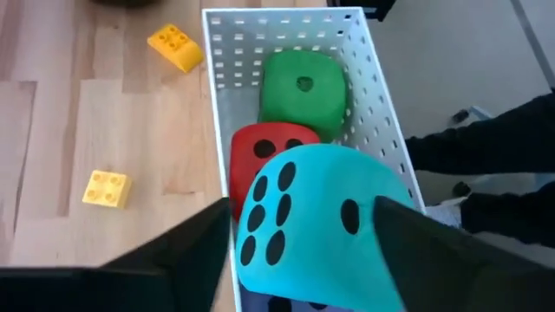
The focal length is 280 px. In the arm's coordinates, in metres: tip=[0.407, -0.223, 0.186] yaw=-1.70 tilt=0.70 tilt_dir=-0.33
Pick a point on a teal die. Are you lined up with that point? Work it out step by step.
Teal die: pixel (316, 227)
Going straight down, the gripper lands at: (296, 213)
Error right in the image ≈ 0.008 m
Error up in the image ≈ -0.006 m
Image right, in the arm's axes = (cos(yaw), sin(yaw)) = (cos(-1.70), sin(-1.70)) = (-0.129, -0.992)
Image up, in the arm's axes = (-sin(yaw), cos(yaw)) = (0.992, -0.129)
Move = error right × image right + error up × image up = 0.008 × (-0.129, -0.992) + (-0.006) × (0.992, -0.129) = (-0.007, -0.007) m
New position = tip + move = (0.407, -0.223) + (-0.007, -0.007) = (0.400, -0.230) m
Length of the move = √((-0.007)² + (-0.007)²) = 0.010 m
Lined up (within 0.02 m)? 0.010 < 0.02, so yes
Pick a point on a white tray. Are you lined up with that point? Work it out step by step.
White tray: pixel (381, 104)
Going straight down, the gripper lands at: (296, 213)
Error right in the image ≈ 0.090 m
Error up in the image ≈ 0.101 m
Image right, in the arm's axes = (cos(yaw), sin(yaw)) = (cos(-1.70), sin(-1.70)) = (-0.129, -0.992)
Image up, in the arm's axes = (-sin(yaw), cos(yaw)) = (0.992, -0.129)
Move = error right × image right + error up × image up = 0.090 × (-0.129, -0.992) + 0.101 × (0.992, -0.129) = (0.089, -0.102) m
New position = tip + move = (0.407, -0.223) + (0.089, -0.102) = (0.496, -0.325) m
Length of the move = √(0.089² + (-0.102)²) = 0.135 m
Lined up (within 0.02 m)? 0.135 ≥ 0.02, so no
